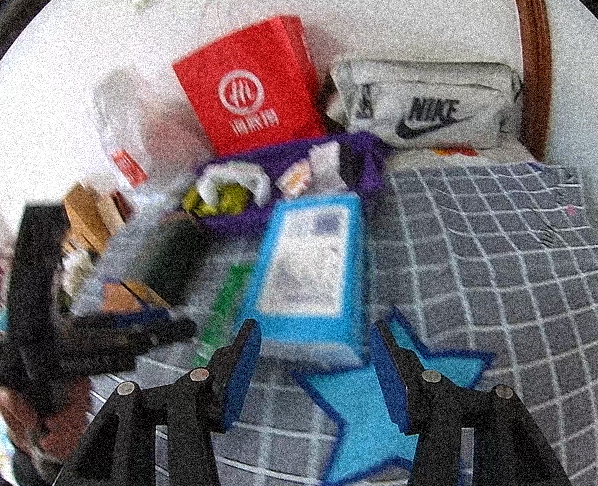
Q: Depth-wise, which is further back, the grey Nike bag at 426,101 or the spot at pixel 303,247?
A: the grey Nike bag at 426,101
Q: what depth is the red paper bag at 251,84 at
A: 38.6 cm
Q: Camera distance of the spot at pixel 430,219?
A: 27.3 cm
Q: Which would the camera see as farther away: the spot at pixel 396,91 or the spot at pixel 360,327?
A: the spot at pixel 396,91
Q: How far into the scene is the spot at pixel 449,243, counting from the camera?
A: 23.7 cm
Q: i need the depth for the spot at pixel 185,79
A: 38.5 cm
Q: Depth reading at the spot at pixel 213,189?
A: 37.3 cm
